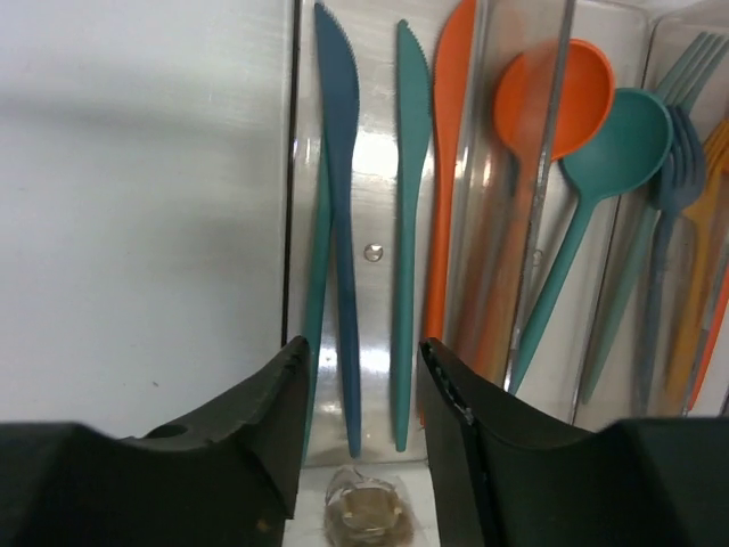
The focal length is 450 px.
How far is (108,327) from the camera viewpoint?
0.18 meters

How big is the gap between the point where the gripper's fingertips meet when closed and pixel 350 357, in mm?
54

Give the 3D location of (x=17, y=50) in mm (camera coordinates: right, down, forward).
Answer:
(-120, -77, 152)

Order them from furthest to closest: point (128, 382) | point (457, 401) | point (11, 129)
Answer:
point (128, 382)
point (11, 129)
point (457, 401)

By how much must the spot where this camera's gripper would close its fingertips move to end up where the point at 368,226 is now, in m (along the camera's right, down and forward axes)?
(0.001, -0.045, 0.042)

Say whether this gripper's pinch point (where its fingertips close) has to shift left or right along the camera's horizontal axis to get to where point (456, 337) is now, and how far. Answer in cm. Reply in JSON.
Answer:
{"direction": "right", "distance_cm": 4.2}

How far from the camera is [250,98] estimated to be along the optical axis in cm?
16.9

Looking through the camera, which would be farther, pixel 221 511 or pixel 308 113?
pixel 308 113

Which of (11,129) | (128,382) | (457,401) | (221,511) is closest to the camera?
(221,511)

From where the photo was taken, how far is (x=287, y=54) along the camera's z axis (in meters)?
0.17

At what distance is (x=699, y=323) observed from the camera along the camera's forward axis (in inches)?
9.13

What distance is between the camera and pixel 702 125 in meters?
0.20

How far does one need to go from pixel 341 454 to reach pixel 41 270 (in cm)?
15.0

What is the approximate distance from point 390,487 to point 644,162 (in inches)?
6.95

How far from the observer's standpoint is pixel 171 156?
0.556ft

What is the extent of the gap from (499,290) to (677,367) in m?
0.14

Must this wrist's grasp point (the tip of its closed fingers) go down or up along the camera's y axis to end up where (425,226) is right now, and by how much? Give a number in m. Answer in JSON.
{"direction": "up", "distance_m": 0.045}

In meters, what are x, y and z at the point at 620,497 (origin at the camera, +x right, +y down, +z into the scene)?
(0.021, 0.019, 0.038)

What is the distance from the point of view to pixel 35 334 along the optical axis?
0.18 meters

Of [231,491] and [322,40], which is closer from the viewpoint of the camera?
[231,491]

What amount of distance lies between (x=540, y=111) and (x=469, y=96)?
51 millimetres

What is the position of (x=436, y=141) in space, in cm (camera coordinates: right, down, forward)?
(2.8, -5.6, 18.6)

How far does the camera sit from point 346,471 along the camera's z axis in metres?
0.21

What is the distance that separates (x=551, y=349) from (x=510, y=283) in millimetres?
85

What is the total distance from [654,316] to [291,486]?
0.20m

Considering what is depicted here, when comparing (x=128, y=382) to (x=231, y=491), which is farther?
(x=128, y=382)

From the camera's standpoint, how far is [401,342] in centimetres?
20.4
